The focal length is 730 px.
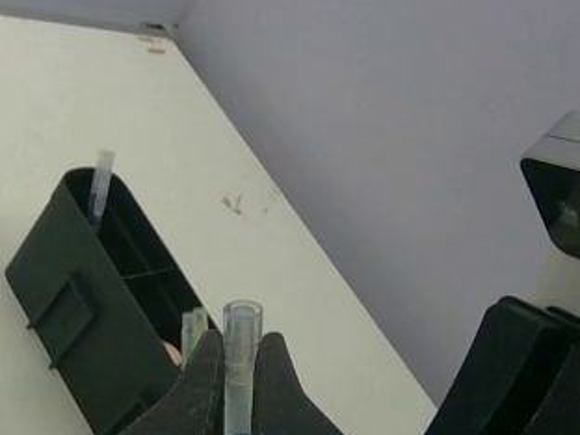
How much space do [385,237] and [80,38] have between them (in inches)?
15.57

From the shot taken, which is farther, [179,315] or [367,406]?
[367,406]

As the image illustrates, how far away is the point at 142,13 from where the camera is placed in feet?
2.976

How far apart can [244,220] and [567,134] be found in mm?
560

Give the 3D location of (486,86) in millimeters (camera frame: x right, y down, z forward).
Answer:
(198, -132, 746)

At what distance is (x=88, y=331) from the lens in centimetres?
46.1

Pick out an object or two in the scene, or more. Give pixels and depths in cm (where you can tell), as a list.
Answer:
- clear pen cap [240, 346]
- black organiser tray [97, 315]: 45.2 cm

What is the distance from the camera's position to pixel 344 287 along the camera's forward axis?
0.791 metres

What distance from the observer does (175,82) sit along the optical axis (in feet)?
2.785

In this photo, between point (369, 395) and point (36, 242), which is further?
point (369, 395)

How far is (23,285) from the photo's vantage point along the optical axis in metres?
0.498

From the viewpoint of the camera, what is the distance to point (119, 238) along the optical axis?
19.57 inches

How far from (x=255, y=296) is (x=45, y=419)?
0.862ft

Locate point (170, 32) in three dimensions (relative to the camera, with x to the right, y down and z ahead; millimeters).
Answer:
(-156, -240, 960)

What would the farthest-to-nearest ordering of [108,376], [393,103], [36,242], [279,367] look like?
[393,103] > [36,242] > [108,376] > [279,367]

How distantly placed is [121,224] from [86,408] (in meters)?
0.126

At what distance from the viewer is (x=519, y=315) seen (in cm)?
21.3

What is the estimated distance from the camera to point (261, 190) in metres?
0.813
